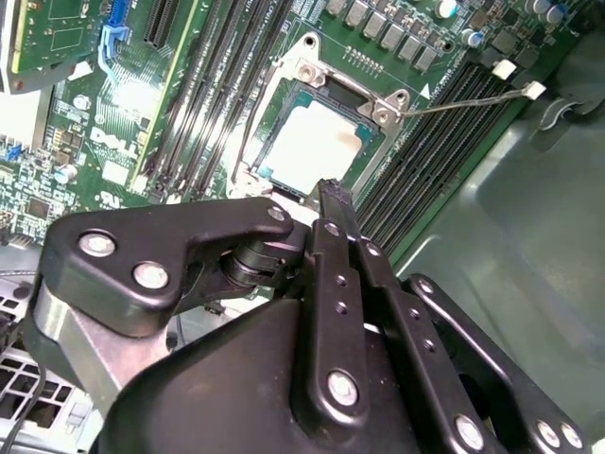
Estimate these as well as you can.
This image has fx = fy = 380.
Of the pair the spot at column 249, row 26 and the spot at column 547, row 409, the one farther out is the spot at column 249, row 26.
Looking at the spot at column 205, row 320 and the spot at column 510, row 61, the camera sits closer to the spot at column 510, row 61.
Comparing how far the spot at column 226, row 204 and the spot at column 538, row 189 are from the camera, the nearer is the spot at column 226, row 204.
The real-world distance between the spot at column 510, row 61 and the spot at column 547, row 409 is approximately 165 millimeters.
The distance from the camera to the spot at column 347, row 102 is 198 millimeters.
